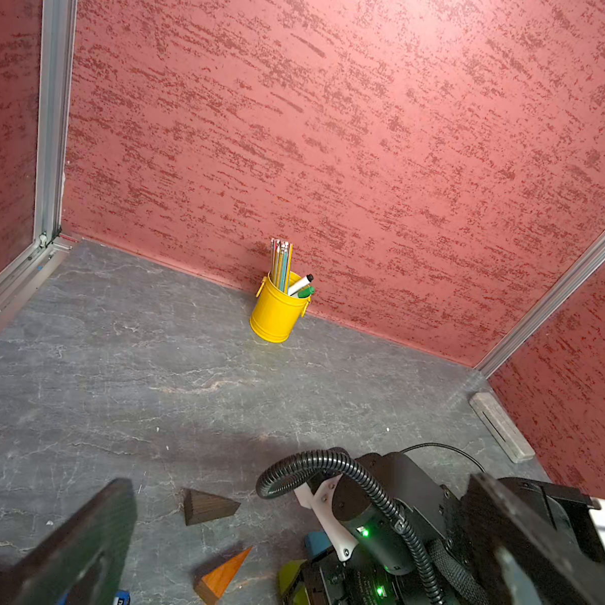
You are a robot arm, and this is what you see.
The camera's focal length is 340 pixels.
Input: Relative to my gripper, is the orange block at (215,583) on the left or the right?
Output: left
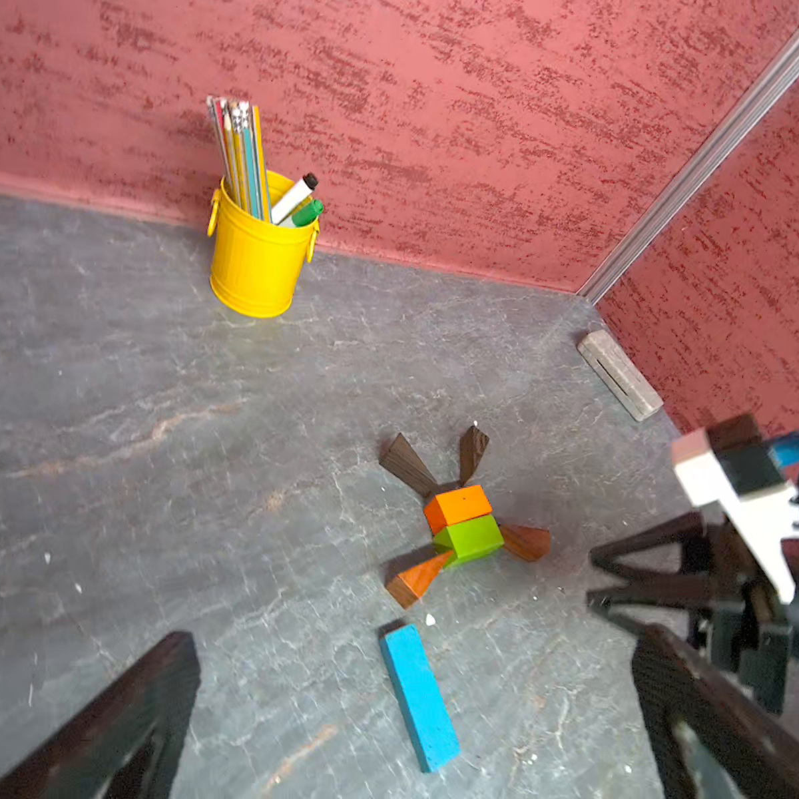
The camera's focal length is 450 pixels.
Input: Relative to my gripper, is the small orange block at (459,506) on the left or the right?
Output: right
